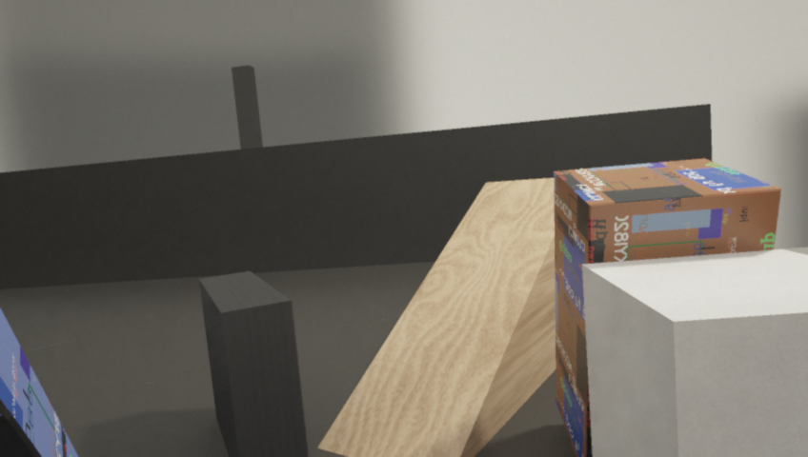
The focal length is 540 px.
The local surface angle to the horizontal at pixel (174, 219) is 90 degrees.
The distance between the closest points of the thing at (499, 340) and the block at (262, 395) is 0.010 meters.
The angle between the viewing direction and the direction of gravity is 84 degrees.
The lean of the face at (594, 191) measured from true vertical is 78 degrees.
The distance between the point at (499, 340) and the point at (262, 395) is 0.107 meters.
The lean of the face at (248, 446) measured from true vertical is 0 degrees.
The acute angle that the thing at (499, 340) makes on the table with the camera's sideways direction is 57 degrees.
